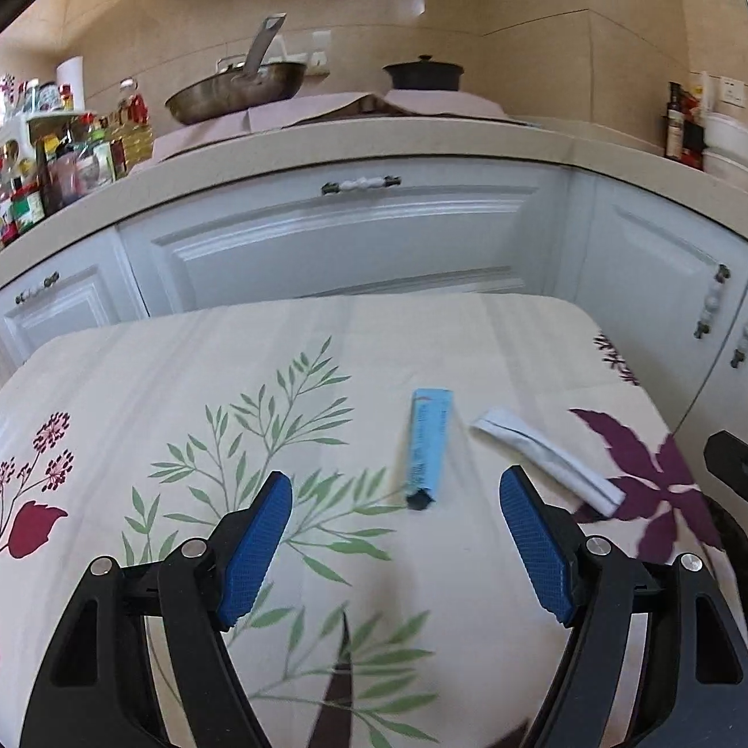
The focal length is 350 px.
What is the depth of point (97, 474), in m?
0.176
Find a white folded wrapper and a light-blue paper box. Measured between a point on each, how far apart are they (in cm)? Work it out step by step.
White folded wrapper: at (545, 460), depth ≈ 17.1 cm
Light-blue paper box: at (427, 446), depth ≈ 18.1 cm
Offset in the image plane ≈ 6.3 cm
Depth offset = 18.1 - 17.1 = 1.0 cm
Straight-line distance = √(offset in the image plane² + depth offset²) = √(6.3² + 1.0²) = 6.4 cm
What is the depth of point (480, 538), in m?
0.151
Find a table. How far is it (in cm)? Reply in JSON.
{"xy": [102, 415], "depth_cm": 22.2}
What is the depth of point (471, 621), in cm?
12.1
